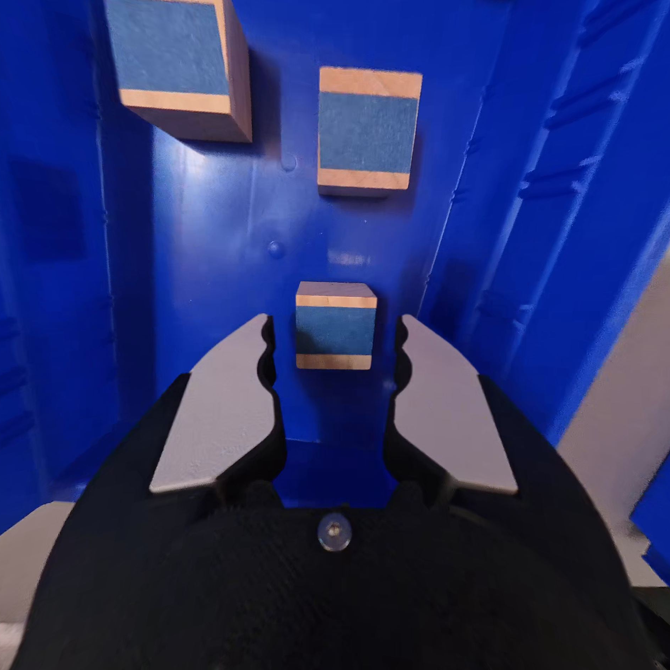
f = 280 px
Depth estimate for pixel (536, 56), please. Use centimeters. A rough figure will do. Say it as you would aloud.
Eleven centimetres
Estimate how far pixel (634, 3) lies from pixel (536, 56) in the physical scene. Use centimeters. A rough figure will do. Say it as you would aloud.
Four centimetres
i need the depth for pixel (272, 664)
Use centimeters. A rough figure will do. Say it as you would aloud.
Four centimetres
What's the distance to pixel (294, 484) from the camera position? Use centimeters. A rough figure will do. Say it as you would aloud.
Eighteen centimetres
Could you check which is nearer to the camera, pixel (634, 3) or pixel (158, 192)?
Pixel (634, 3)
